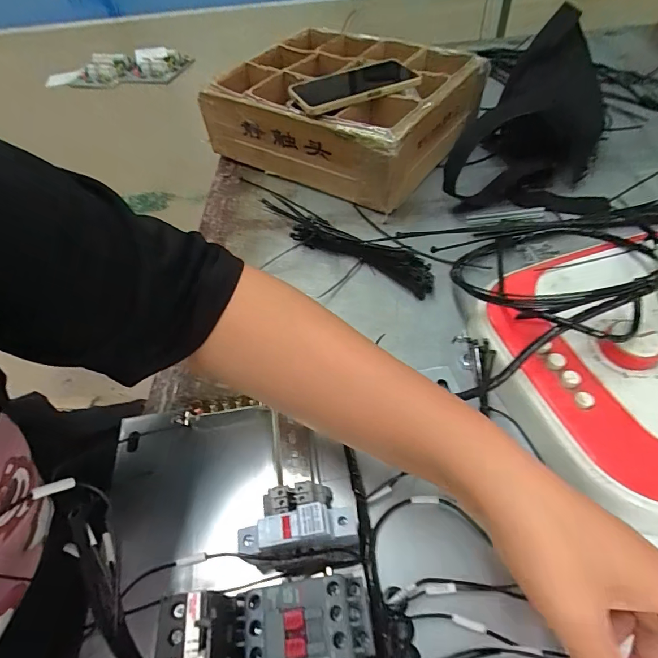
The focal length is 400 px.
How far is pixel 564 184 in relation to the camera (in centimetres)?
53.9

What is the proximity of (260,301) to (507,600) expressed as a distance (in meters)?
0.253

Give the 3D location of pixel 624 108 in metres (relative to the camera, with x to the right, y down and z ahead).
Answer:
(0.482, -0.360, 0.655)

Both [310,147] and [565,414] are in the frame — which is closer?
[565,414]

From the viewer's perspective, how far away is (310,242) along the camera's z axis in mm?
500

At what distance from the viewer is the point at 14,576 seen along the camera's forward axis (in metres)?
0.244

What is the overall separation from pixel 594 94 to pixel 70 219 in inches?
27.95

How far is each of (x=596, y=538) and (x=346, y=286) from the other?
33.5 centimetres

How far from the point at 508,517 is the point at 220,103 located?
60.8 cm

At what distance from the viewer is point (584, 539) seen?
19.2 centimetres

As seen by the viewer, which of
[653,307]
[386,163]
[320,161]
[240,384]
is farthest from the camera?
[320,161]

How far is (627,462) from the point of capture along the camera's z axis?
0.945 ft

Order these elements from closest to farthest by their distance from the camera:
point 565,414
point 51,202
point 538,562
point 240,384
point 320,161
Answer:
point 538,562
point 51,202
point 240,384
point 565,414
point 320,161

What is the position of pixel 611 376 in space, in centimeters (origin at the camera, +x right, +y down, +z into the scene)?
(22.8, 3.9, 32.4)

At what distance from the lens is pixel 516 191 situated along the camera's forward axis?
536 mm

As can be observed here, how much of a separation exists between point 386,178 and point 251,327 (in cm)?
32.7

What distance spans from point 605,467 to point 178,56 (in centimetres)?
271.8

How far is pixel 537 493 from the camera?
19.9cm

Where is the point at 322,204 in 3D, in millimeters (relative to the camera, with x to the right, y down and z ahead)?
(-9, -178, 575)

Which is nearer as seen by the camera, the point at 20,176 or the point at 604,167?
the point at 20,176

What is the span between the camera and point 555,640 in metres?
0.244

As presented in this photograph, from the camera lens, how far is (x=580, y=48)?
57.2cm

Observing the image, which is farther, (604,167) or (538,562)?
(604,167)
